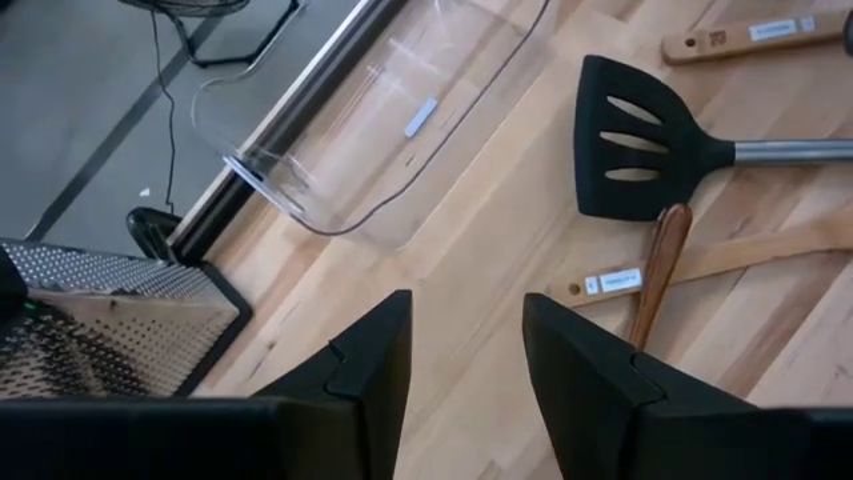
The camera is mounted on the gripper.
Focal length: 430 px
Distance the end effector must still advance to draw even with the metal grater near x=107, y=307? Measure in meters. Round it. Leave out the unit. 0.14
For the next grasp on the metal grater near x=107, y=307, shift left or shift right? left
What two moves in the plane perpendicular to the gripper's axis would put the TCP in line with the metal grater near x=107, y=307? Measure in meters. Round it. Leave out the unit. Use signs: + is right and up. (-0.22, -0.08)
